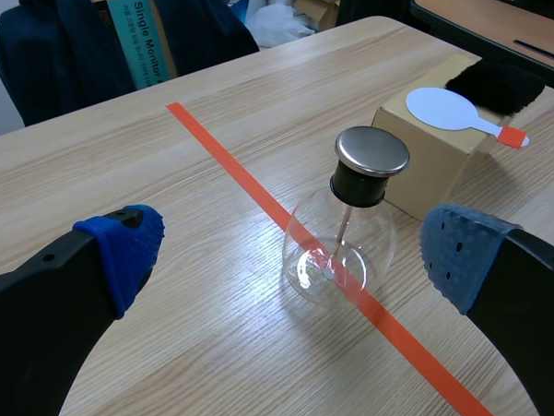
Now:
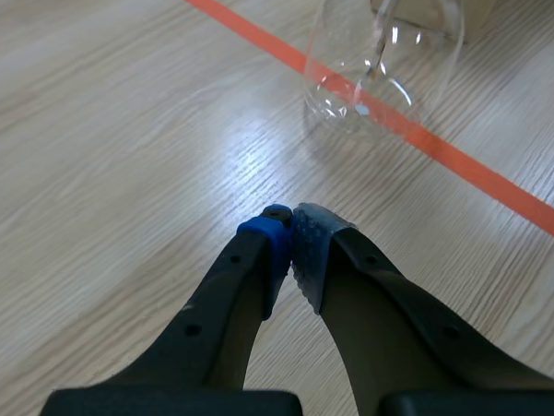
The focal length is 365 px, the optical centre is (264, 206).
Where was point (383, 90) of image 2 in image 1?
[347, 258]
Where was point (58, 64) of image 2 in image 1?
[107, 199]
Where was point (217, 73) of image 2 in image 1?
[222, 225]
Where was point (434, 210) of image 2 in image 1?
[367, 374]
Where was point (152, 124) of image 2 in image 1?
[166, 262]
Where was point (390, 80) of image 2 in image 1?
[353, 250]
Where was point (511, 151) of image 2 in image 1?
[440, 329]
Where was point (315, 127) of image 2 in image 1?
[287, 286]
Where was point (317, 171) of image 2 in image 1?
[283, 323]
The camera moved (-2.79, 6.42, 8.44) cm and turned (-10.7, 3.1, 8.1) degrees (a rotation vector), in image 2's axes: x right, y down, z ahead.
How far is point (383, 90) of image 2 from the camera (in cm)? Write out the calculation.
Match in image 1: (347, 258)
Lens distortion: small
Corrected for the turn = (347, 258) rotated by (10.7, -3.1, -8.1) degrees = (328, 179)
Parallax in y = 179 - 90 = 89 px
Pixels from centre = 179 - 206 = -27 px
Depth = (focal length * move down - pixels from centre * move ahead) / parallax = (365 * 6.42 - (-27) * 8.44) / 89 = (2343.3 - (-227.88)) / 89 = 2571.18 / 89 = 28.9 cm
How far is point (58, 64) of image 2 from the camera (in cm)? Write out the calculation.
Match in image 1: (107, 199)
Lens distortion: small
Corrected for the turn = (107, 199) rotated by (10.7, -3.1, -8.1) degrees = (76, 154)
Parallax in y = 154 - 64 = 90 px
Pixels from centre = 154 - 206 = -52 px
Depth = (focal length * move down - pixels from centre * move ahead) / parallax = (365 * 6.42 - (-52) * 8.44) / 90 = (2343.3 - (-438.88)) / 90 = 2782.18 / 90 = 30.9 cm
